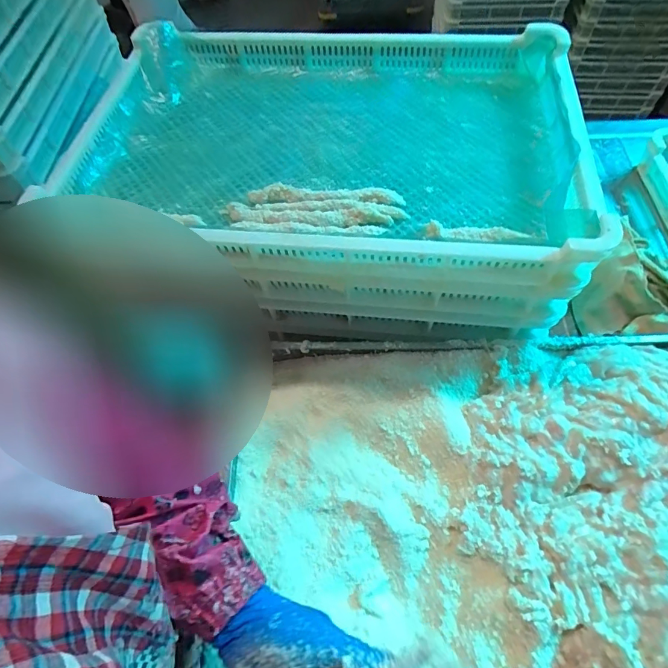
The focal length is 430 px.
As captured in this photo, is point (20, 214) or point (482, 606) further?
point (20, 214)

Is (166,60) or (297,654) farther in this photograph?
(166,60)

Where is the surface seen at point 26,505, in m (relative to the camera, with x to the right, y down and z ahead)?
(-0.146, 0.081, 0.205)

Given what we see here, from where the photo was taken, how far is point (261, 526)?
0.441m

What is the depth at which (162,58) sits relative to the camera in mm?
639

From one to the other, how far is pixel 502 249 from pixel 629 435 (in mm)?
229

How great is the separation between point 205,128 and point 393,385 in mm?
443

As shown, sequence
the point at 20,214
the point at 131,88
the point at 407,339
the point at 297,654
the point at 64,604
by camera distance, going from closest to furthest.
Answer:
the point at 64,604
the point at 297,654
the point at 407,339
the point at 131,88
the point at 20,214

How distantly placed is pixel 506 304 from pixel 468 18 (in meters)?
1.422

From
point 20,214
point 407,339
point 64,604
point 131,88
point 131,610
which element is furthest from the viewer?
point 20,214

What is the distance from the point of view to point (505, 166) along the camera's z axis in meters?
0.510

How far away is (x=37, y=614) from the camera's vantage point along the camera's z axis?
195 millimetres

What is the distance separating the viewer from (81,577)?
8.82 inches

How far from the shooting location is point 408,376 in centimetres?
51.4

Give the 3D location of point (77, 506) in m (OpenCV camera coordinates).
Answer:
(-0.136, 0.091, 0.229)

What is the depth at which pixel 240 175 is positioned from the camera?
1.764 feet

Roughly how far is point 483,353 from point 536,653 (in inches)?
11.30

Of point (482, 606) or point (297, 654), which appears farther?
point (482, 606)

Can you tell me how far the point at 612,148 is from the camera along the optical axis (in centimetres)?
79.9

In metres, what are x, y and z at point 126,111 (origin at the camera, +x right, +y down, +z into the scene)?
(-0.291, -0.312, 0.606)

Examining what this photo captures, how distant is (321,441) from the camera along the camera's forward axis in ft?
1.630

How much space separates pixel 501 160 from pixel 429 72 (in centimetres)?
20.6

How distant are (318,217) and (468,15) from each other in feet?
4.634
